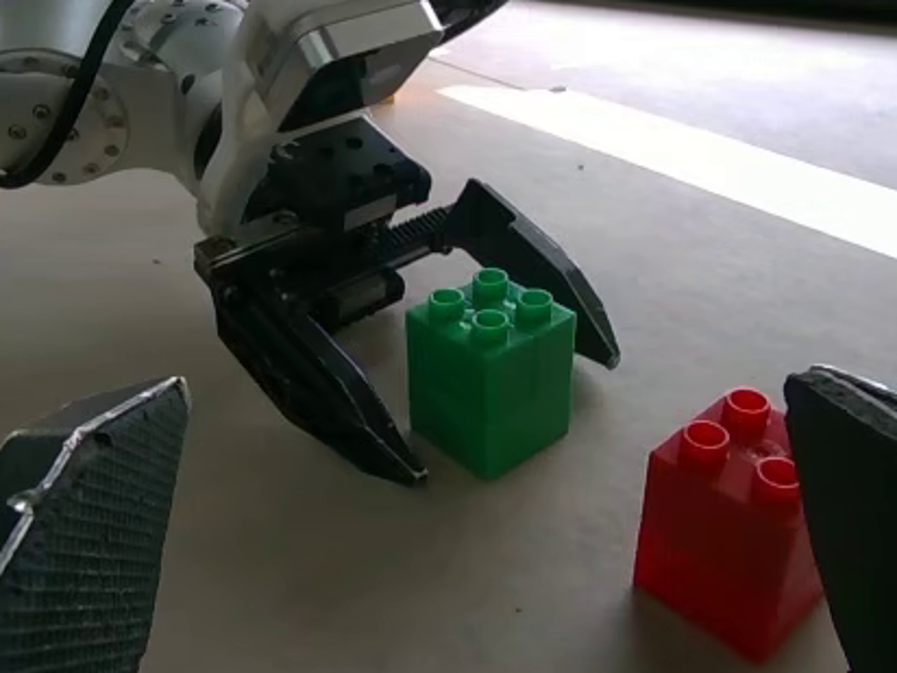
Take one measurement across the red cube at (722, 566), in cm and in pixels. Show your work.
True size ~ 4.7 cm
Edge pixels: (693, 421), (741, 654)
Size in pixels = sqrt((741 - 693)**2 + (654 - 421)**2) = 238 px
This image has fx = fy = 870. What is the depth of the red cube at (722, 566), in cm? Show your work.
Depth = focal length * true size / size in pixels = 870 * 4.7 / 238 = 17.2 cm
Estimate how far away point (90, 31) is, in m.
0.278
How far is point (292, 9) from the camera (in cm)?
19.4
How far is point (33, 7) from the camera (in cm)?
27.5
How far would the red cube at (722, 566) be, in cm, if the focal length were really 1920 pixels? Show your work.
Depth = focal length * true size / size in pixels = 1920 * 4.7 / 238 = 37.9 cm
